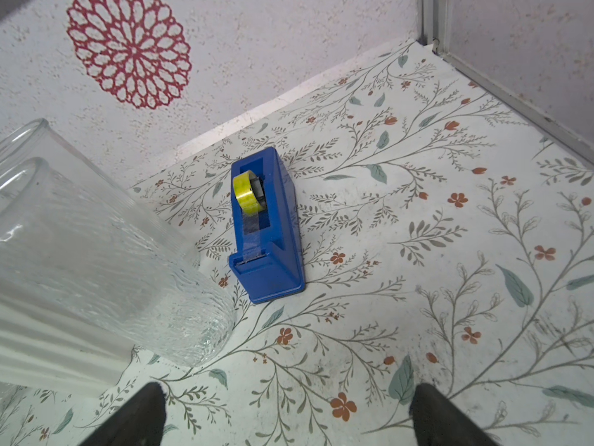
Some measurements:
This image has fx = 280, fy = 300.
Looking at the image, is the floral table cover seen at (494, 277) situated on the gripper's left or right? right
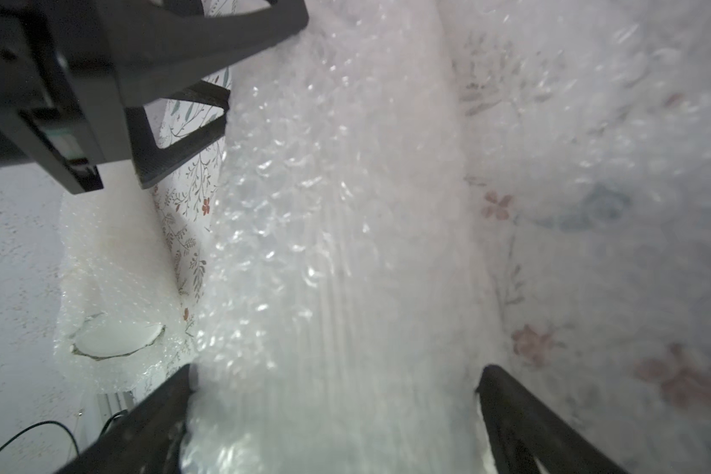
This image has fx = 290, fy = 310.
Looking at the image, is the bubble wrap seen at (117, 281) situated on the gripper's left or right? left
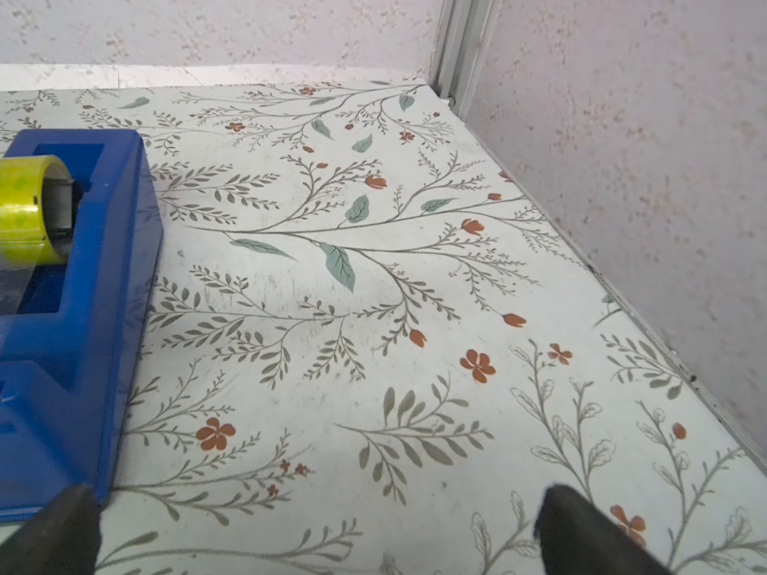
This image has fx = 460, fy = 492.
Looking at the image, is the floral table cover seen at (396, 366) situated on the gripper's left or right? right
